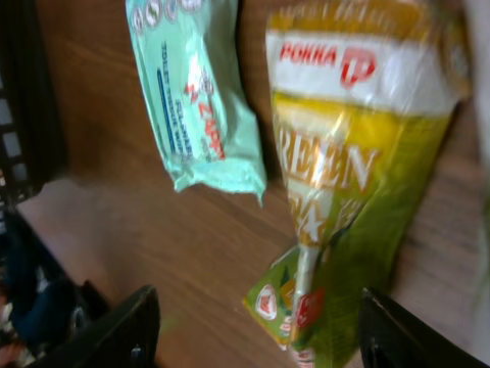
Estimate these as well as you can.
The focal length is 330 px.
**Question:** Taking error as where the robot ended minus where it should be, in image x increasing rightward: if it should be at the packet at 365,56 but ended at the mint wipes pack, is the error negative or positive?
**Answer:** Negative.

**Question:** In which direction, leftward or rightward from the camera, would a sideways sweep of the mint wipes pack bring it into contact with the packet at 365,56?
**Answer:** Rightward.

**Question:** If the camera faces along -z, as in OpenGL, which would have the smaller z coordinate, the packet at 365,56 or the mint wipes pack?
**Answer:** The mint wipes pack.

